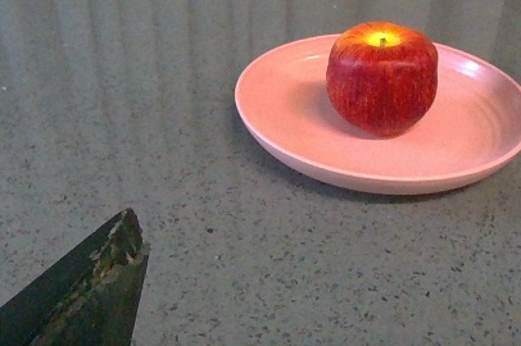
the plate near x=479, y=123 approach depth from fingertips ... 21.8 centimeters.
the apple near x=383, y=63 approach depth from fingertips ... 19.8 centimeters.
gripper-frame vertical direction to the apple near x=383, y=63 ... Down.
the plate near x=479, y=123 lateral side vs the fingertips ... Right.
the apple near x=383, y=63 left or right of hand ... Right.
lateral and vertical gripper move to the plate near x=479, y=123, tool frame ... Right: 11.2 centimeters and down: 11.3 centimeters.
